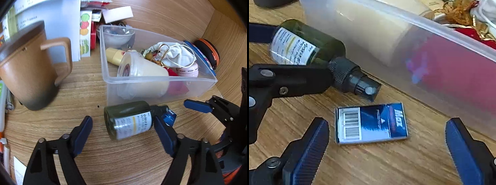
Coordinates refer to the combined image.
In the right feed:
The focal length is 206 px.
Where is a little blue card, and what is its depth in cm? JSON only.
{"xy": [371, 124], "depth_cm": 13.5}
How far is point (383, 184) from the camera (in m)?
0.116
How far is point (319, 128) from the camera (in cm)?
9.9
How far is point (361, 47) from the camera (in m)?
0.145
